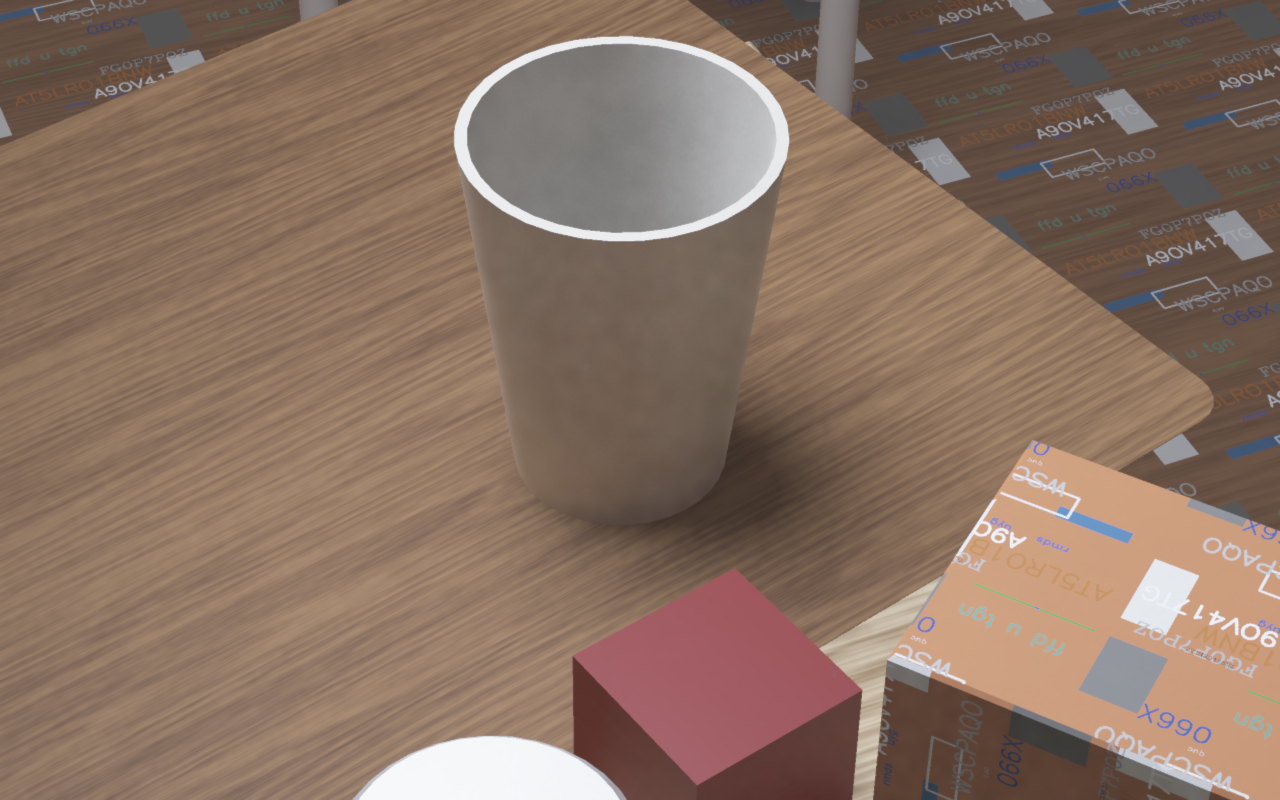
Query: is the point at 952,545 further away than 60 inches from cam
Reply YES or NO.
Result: NO.
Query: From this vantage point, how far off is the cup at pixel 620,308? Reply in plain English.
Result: The camera sees the cup at pixel 620,308 at a depth of 26.5 inches.
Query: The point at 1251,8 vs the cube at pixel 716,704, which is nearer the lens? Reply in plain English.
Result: Checking the point at 1251,8 against the cube at pixel 716,704, the one with less depth is the cube at pixel 716,704.
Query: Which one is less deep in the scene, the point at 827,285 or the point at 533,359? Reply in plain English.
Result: The nearer to the camera, of the point at 827,285 and the point at 533,359, is the point at 533,359.
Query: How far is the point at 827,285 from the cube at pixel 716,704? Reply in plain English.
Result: The point at 827,285 and the cube at pixel 716,704 sit about 8.2 inches from each other.
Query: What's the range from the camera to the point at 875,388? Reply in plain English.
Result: The depth at the point at 875,388 is 30.5 inches.
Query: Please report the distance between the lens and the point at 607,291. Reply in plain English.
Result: From the viewpoint of this photo, the point at 607,291 is 26.3 inches away.
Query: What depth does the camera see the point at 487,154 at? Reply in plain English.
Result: From the viewpoint of this photo, the point at 487,154 is 27.7 inches away.
